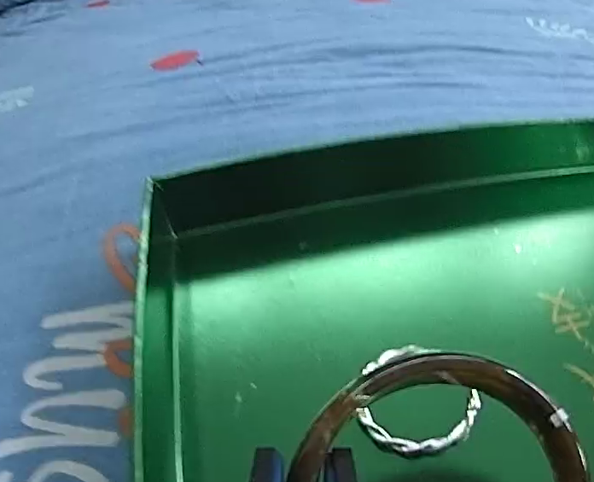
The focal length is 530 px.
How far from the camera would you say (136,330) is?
0.152 meters

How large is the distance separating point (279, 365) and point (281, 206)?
8.3cm

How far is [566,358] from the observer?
0.538 ft

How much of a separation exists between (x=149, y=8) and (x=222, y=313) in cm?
57.9

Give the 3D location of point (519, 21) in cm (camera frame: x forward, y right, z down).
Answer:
(47.7, 22.5, -23.5)

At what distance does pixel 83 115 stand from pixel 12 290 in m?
0.188

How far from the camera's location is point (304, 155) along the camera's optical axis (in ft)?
0.734

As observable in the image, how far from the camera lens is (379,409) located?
15.8 centimetres

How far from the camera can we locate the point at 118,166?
0.976ft

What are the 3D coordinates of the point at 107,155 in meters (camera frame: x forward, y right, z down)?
(0.310, -0.117, -0.056)

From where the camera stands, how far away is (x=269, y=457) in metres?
0.109

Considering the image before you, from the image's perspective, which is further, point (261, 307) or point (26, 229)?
point (26, 229)

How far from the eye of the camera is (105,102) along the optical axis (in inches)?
14.97

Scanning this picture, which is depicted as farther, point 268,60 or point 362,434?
point 268,60

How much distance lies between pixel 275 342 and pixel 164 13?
549mm

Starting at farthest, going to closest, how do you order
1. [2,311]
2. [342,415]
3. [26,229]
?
[26,229] → [2,311] → [342,415]

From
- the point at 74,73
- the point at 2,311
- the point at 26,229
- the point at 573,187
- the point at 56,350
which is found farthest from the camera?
the point at 74,73

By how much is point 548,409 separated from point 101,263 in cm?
19.5

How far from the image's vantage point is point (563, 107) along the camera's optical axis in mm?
318

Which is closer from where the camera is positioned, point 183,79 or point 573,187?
point 573,187

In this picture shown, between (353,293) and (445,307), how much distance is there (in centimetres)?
3.5

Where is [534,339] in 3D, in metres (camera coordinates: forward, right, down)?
(0.172, 0.086, 0.033)

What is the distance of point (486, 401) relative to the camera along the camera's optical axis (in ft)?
0.511
